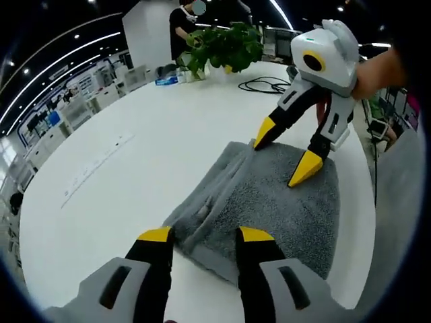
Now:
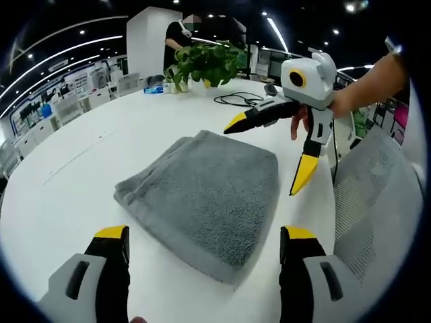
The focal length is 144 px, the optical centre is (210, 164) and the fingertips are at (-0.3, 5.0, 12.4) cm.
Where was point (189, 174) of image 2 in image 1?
[257, 198]
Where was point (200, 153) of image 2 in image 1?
[261, 169]
